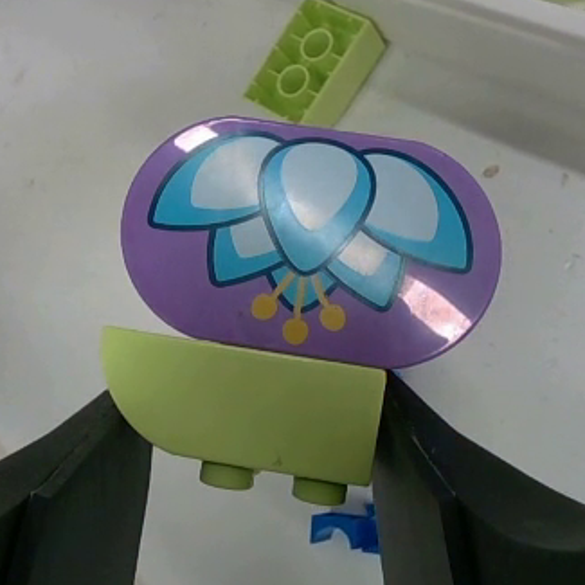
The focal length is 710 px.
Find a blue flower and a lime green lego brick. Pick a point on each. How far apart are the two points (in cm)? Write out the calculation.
Blue flower: pixel (312, 216), depth ≈ 11.5 cm
Lime green lego brick: pixel (328, 47), depth ≈ 26.4 cm
Difference in the image plane ≈ 8.0 cm
Depth difference = 26.4 - 11.5 = 14.9 cm
Total distance = sqrt(difference in the image plane^2 + depth difference^2) = sqrt(8.0^2 + 14.9^2) = 16.9 cm
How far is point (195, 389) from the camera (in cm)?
11.6
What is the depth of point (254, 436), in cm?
11.6
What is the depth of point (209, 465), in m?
0.119
